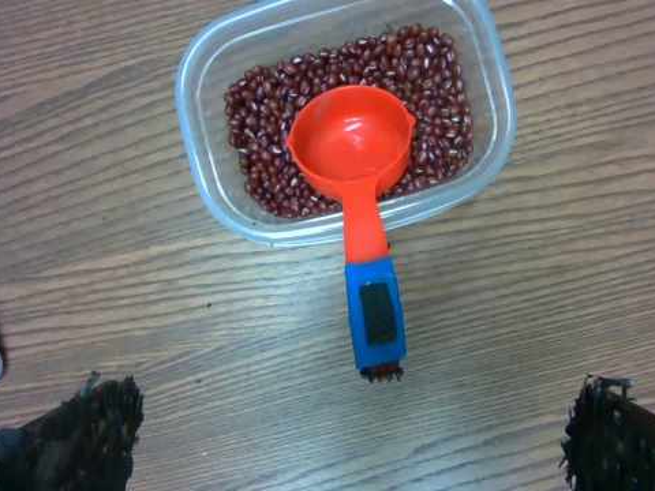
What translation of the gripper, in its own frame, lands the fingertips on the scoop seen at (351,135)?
Left by 0.007 m / up by 0.022 m / forward by 0.184 m
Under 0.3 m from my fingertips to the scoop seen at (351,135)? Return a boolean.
True
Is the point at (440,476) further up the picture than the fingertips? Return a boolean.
False
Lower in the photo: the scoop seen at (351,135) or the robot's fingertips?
The robot's fingertips
